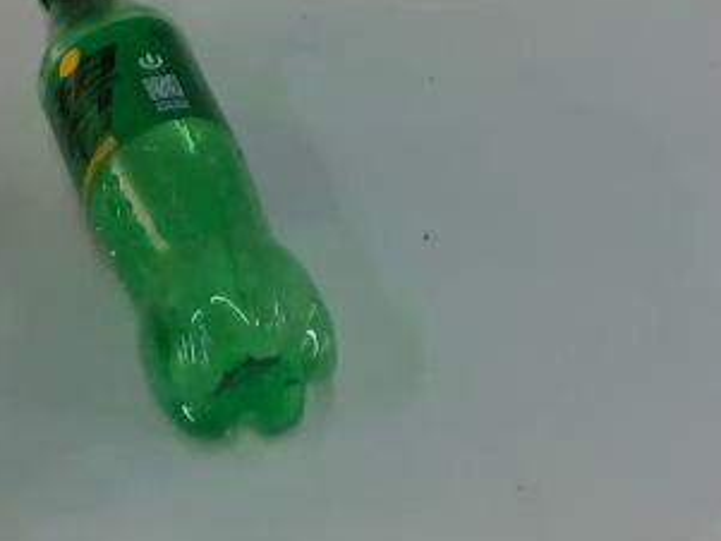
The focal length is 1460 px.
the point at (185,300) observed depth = 45.1 cm
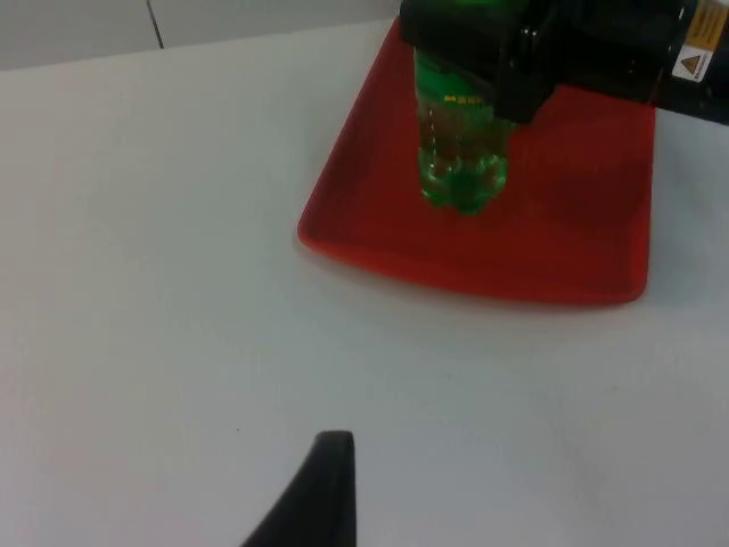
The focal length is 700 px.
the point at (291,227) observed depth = 54.9 cm
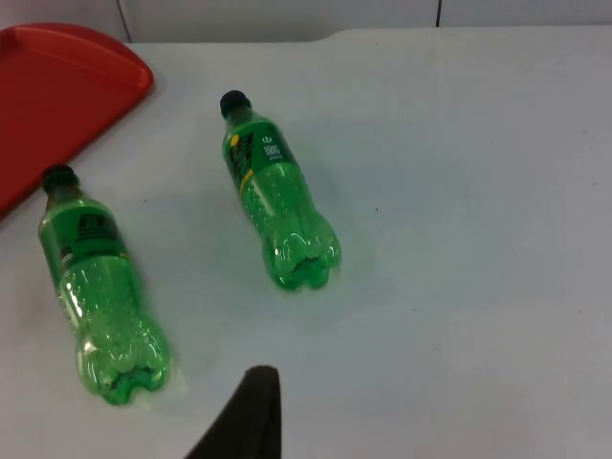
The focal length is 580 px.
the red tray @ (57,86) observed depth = 67.3 cm
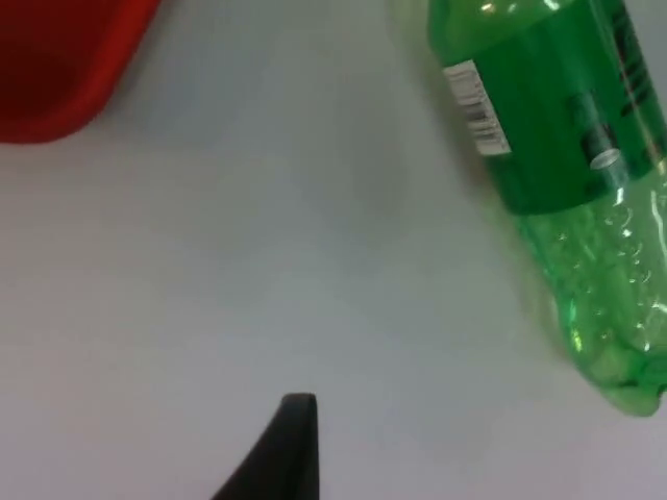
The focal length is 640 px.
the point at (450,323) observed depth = 25.8 cm
